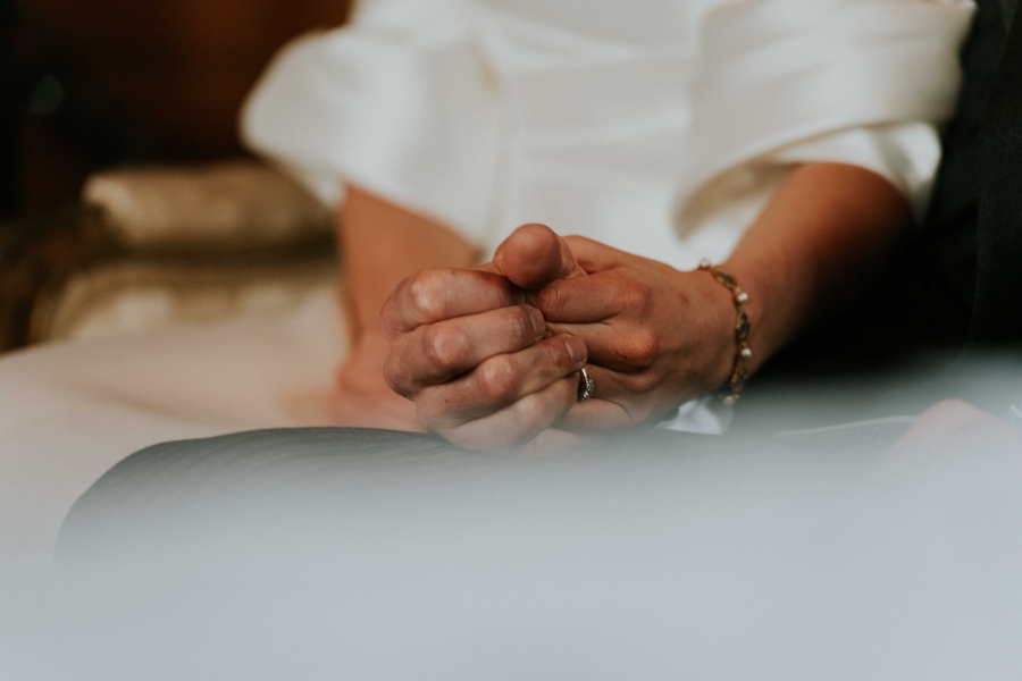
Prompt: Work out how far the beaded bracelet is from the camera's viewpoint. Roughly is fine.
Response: 58 centimeters.

